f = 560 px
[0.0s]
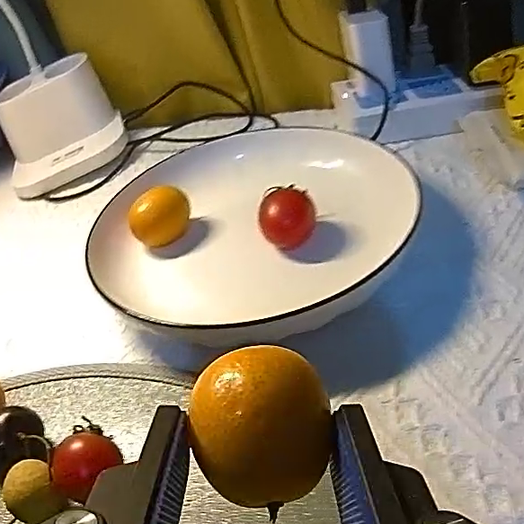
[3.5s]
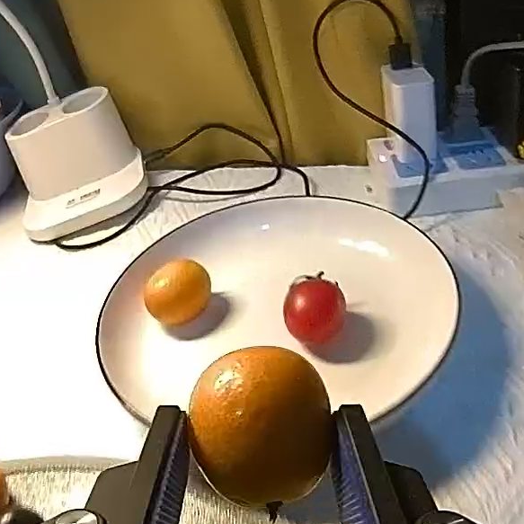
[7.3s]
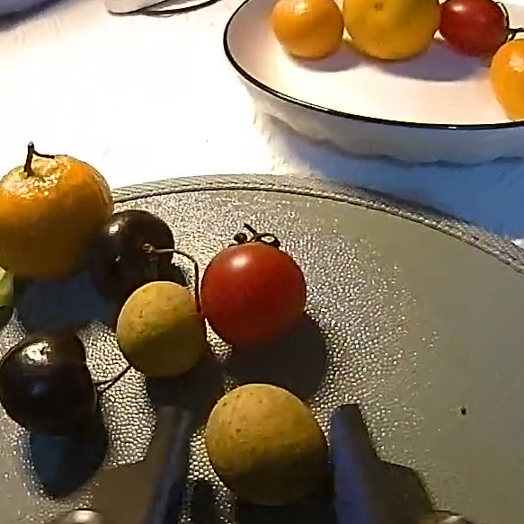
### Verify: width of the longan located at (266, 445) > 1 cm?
yes

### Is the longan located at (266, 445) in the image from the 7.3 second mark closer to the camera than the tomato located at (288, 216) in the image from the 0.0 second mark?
yes

